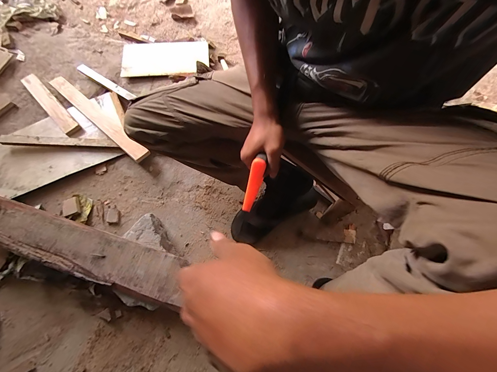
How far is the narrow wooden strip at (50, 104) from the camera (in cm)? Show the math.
Endpoints: (25, 76), (74, 132)
Actual size: about 26.2 cm
Size in pixels = sqrt((74 - 25)^2 + (132 - 76)^2) = 74 px
Focal length: about 240 px
Depth = focal length * actual size / size in pixels = 240 * 26.2 / 74 = 85.0 cm
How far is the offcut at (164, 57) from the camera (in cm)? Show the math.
Endpoints: (121, 61), (209, 56)
Actual size: about 35.9 cm
Size in pixels = sqrt((209 - 121)^2 + (61 - 56)^2) = 88 px
Depth = focal length * actual size / size in pixels = 240 * 35.9 / 88 = 97.9 cm
